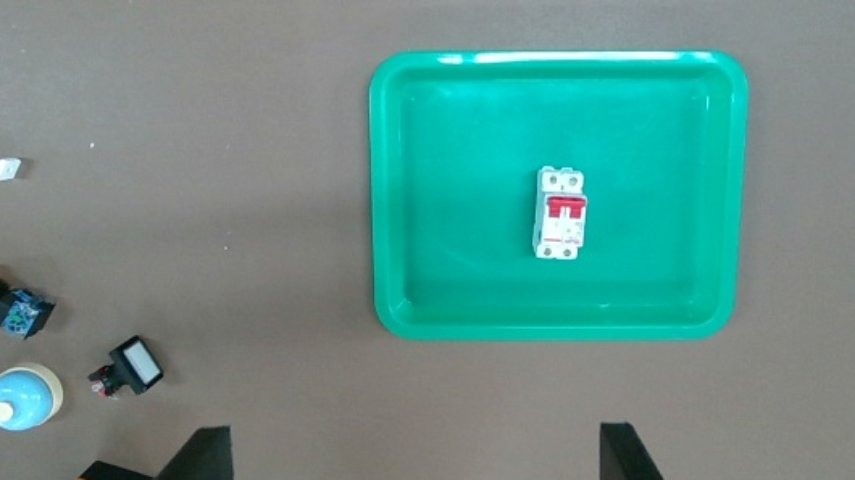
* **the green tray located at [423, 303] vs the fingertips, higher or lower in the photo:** higher
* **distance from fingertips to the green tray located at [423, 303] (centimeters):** 44.3
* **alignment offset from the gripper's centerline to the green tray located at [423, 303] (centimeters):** 1.8 to the left, then 8.3 down
